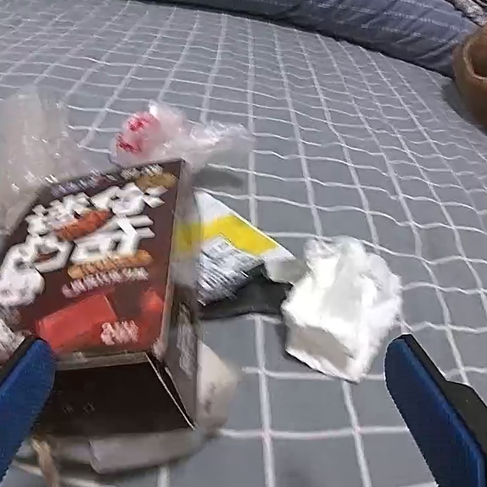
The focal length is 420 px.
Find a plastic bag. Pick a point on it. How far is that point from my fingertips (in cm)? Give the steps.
Where the fingertips would meet: pixel (226, 342), depth ≈ 12.9 cm
Plastic bag: pixel (158, 133), depth ≈ 30.2 cm
Ahead = object depth - fingertip depth = 30.2 - 12.9 = 17.3 cm
Right of the fingertips ≈ -4.9 cm
Down from the fingertips ≈ -10.7 cm
Straight-line distance = sqrt(ahead^2 + right^2 + down^2) = sqrt(17.3^2 + (-4.9)^2 + (-10.7)^2) = 20.9 cm
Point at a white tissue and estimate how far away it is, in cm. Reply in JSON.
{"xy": [342, 309], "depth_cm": 22.4}
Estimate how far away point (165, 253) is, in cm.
15.6
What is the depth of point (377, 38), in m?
0.773
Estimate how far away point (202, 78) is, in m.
0.505
